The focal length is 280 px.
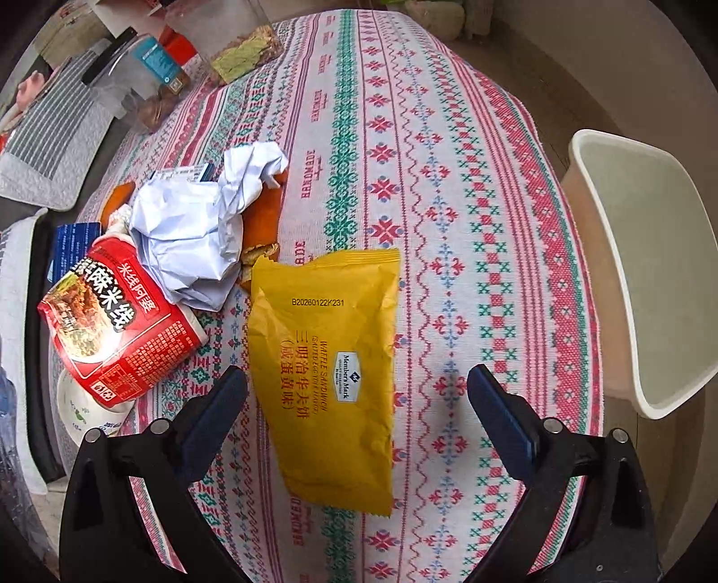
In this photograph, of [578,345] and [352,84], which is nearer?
[578,345]

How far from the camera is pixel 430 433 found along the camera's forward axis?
0.12m

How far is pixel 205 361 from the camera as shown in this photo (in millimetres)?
153

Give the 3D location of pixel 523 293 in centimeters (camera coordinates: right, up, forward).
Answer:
(8.5, 0.0, 12.6)

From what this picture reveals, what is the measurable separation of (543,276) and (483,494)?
12.0cm

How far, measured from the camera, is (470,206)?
14.2 cm

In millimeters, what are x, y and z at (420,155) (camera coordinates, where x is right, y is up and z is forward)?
(39, 87, 156)

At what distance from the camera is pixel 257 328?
126mm

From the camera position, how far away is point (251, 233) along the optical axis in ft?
0.47

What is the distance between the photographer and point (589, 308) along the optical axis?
0.383ft

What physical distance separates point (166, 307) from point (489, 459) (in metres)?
0.19

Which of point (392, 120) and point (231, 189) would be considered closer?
point (231, 189)

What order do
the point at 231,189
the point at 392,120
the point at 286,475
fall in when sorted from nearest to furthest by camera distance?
the point at 231,189 → the point at 286,475 → the point at 392,120

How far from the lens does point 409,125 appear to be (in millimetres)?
164

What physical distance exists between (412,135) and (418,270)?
9.7 centimetres

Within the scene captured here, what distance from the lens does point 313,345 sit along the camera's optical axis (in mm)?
128

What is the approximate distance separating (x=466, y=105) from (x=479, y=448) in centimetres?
22.5

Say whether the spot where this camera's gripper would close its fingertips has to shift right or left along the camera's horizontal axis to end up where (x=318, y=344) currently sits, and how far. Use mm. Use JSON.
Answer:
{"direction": "left", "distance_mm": 20}

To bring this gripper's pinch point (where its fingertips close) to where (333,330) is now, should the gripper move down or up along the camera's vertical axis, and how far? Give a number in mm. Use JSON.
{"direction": "up", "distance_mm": 19}

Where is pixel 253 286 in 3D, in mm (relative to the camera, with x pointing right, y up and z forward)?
(-54, 3, 134)

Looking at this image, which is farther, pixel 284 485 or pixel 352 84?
pixel 352 84

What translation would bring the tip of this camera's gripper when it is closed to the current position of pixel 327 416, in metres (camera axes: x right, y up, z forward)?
(-0.016, -0.022, -0.009)

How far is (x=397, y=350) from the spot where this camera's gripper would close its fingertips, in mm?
20

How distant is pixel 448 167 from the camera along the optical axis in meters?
0.15

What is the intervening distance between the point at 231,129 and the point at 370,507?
298mm

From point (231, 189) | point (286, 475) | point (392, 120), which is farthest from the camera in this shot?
point (392, 120)

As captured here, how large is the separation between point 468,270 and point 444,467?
0.335 feet
